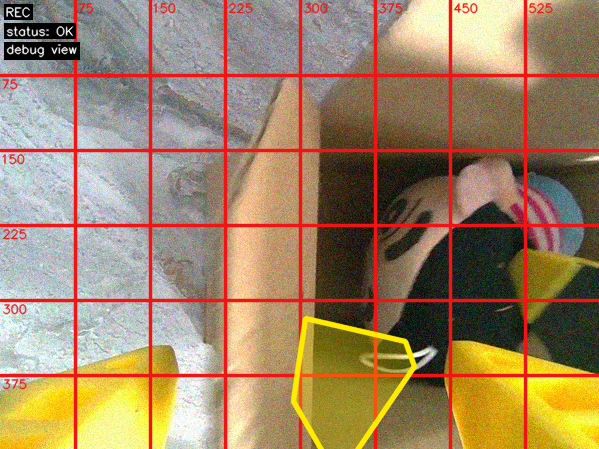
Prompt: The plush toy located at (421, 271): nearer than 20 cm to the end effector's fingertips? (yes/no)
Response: Yes.

